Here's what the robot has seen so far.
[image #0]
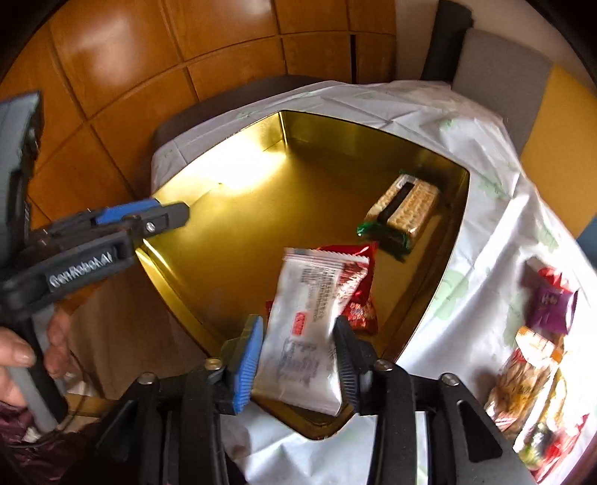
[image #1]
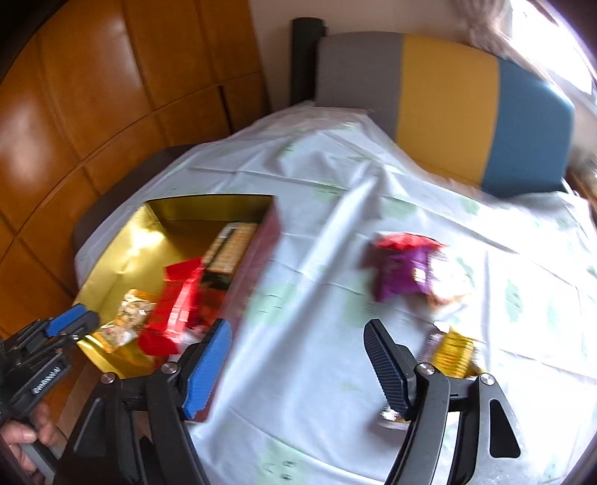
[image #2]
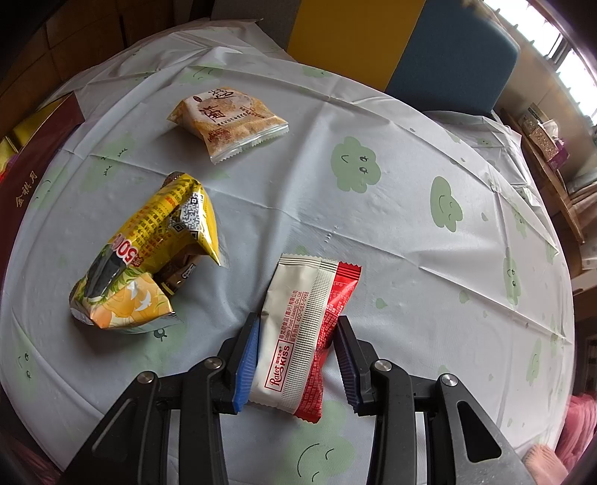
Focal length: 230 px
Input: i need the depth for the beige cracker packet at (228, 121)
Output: 14.3 centimetres
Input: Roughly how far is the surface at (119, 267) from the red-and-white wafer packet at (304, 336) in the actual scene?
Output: 9.2 centimetres
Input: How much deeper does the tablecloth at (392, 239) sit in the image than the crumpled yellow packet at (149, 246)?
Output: 6.1 centimetres
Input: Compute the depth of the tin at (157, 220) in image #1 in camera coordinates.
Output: 37.8 centimetres
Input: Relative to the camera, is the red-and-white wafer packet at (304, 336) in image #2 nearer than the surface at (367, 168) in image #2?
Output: yes
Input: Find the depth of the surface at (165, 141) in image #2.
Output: 15.0 centimetres
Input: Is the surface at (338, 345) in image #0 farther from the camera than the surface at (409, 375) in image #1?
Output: yes
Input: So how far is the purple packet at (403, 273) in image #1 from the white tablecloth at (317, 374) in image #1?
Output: 12.5 centimetres
